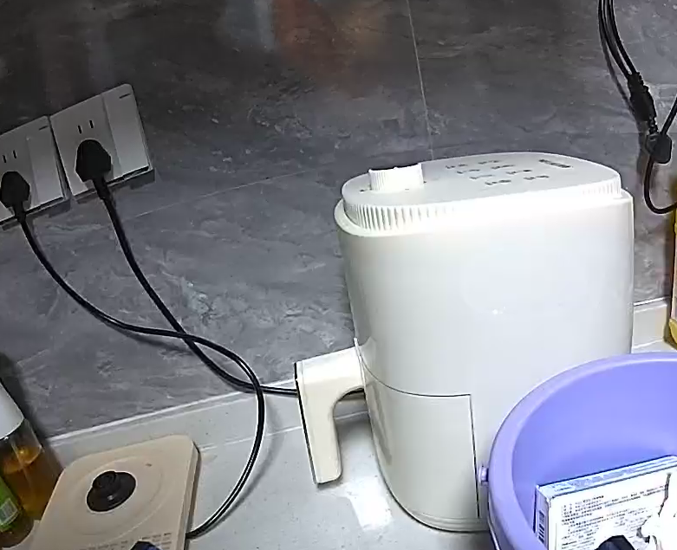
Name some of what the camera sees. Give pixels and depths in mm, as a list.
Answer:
- pale blue carton (604, 507): 236 mm

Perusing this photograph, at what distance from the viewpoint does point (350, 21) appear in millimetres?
460

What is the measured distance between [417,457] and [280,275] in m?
0.241

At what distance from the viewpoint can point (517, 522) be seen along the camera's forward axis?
17.8 cm

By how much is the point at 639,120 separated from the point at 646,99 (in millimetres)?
29

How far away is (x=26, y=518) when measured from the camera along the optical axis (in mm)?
468

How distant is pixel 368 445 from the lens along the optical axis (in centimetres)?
50.7

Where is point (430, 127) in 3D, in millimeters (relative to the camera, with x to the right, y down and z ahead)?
(85, -145, 498)

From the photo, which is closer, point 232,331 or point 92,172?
point 92,172

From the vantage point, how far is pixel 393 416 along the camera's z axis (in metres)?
0.361

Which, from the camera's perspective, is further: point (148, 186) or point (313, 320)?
point (313, 320)

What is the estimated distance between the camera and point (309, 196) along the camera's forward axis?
0.507 metres

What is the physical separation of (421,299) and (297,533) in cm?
24.0

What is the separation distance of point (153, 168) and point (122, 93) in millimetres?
81

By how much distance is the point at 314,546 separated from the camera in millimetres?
391

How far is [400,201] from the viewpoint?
0.320 metres

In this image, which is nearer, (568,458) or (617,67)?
(568,458)

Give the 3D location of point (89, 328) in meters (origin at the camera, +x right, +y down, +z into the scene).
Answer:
(-0.262, 0.046, 0.518)
